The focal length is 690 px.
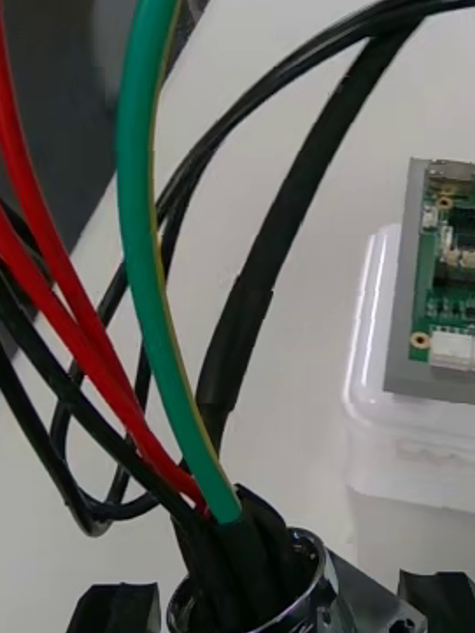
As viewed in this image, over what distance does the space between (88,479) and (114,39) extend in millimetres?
1051

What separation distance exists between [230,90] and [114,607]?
694 millimetres

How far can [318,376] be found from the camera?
49.1 cm

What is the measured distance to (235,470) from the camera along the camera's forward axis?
45.6cm

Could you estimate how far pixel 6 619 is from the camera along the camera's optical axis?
0.415 metres

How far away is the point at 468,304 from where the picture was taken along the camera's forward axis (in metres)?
0.337

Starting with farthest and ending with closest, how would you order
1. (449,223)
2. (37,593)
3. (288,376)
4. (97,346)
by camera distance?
(288,376) → (37,593) → (449,223) → (97,346)

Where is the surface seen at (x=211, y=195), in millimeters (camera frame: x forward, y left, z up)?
(623, 23, 110)

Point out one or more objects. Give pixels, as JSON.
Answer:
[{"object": "green wire", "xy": [137, 135]}]

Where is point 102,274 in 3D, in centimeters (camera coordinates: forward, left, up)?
(57.5, 11.0, 3.5)

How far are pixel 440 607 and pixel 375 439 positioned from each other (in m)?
0.266

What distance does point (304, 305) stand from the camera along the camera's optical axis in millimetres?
533

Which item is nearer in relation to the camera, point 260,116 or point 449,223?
point 449,223

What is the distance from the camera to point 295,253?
56.9 centimetres

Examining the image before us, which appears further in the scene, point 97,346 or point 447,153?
point 447,153

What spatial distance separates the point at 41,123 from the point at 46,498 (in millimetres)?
1738

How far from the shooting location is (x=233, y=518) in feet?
0.298

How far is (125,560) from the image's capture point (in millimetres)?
430
